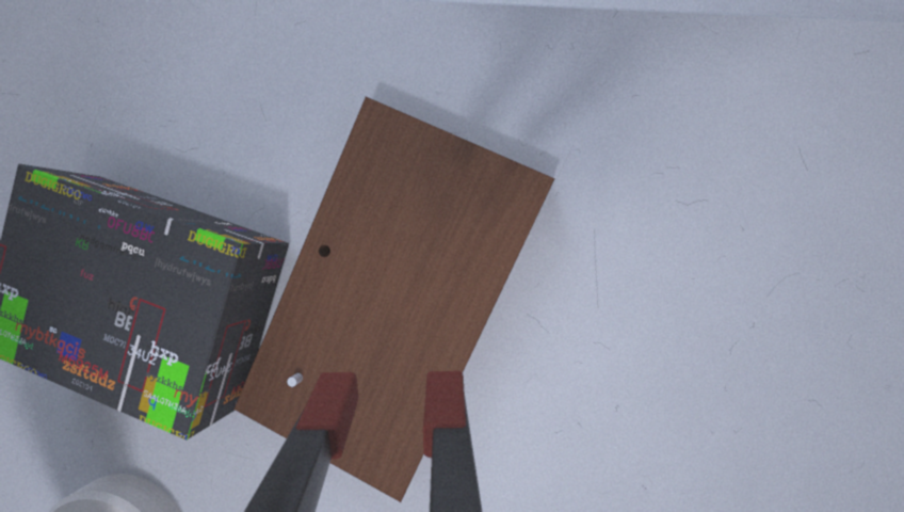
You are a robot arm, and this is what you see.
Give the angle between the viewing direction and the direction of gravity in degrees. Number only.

9

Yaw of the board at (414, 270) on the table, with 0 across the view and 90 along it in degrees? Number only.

65

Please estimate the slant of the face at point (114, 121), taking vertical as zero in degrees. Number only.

90

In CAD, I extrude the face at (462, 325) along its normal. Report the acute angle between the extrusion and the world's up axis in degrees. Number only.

0

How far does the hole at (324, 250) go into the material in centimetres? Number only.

1

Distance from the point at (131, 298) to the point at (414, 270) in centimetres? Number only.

14

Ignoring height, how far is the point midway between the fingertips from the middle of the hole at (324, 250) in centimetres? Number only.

7

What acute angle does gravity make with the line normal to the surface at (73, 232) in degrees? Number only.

0

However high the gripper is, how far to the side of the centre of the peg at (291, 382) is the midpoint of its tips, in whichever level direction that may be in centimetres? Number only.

9

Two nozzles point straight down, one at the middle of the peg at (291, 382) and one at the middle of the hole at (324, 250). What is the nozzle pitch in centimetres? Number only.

7

